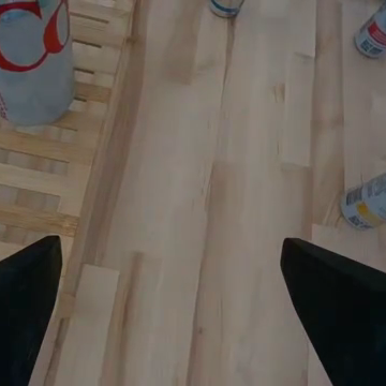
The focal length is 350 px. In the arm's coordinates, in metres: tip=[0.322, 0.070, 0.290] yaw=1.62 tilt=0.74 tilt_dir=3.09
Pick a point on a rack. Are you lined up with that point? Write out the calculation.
Rack: pixel (45, 220)
Where the gripper would land if it went straight down: (133, 314)
Error right in the image ≈ -0.071 m
Error up in the image ≈ 0.051 m
Image right, in the arm's axes = (cos(yaw), sin(yaw)) = (cos(1.62), sin(1.62)) = (-0.049, 0.999)
Image up, in the arm's axes = (-sin(yaw), cos(yaw)) = (-0.999, -0.049)
Move = error right × image right + error up × image up = -0.071 × (-0.049, 0.999) + 0.051 × (-0.999, -0.049) = (-0.047, -0.073) m
Target = tip + move = (0.322, 0.070) + (-0.047, -0.073) = (0.275, -0.003) m
Length of the move = √((-0.047)² + (-0.073)²) = 0.087 m
Lined up (within 0.02 m)? 0.087 ≥ 0.02, so no
